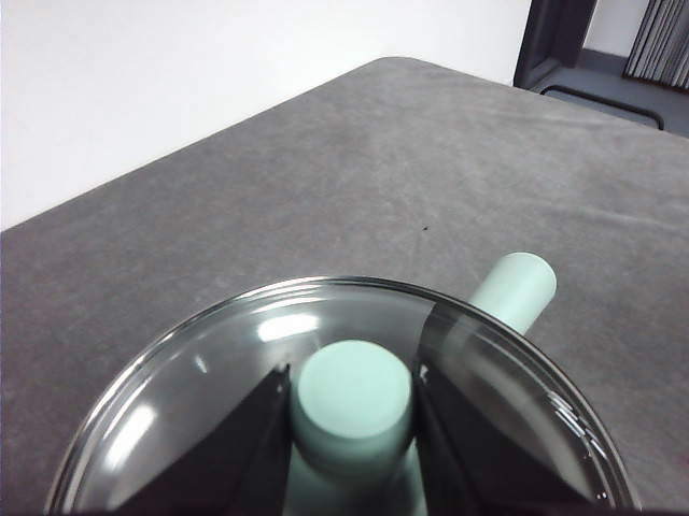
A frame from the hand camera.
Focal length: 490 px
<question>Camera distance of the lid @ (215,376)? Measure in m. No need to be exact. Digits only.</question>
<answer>0.17</answer>
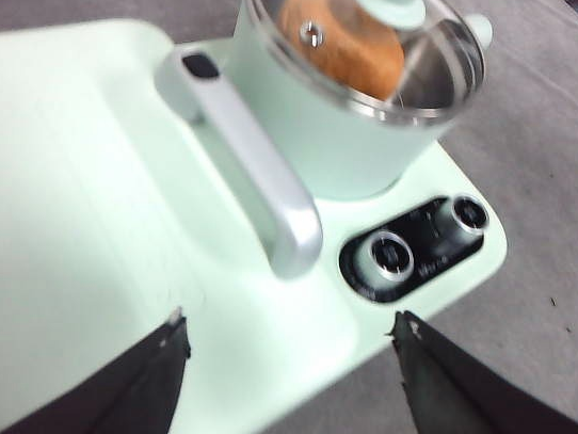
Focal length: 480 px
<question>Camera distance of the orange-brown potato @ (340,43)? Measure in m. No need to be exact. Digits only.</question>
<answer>0.30</answer>
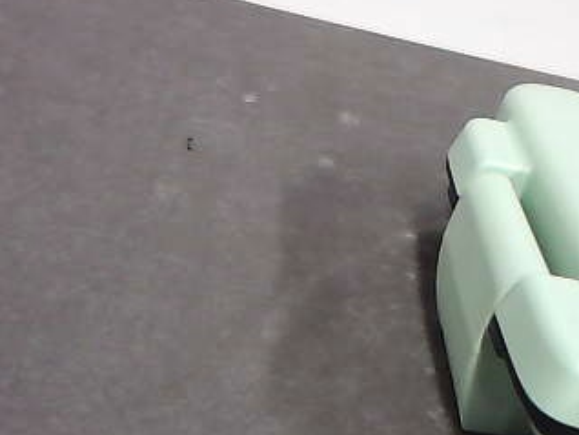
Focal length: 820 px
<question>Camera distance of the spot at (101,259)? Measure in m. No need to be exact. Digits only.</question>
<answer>0.35</answer>
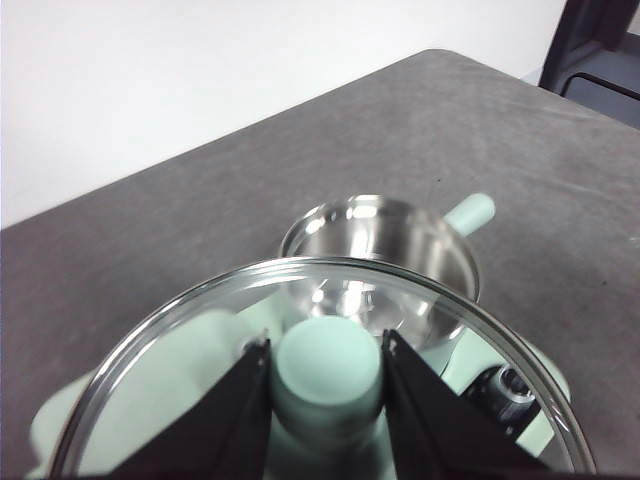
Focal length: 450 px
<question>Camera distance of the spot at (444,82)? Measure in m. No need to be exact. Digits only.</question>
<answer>0.86</answer>
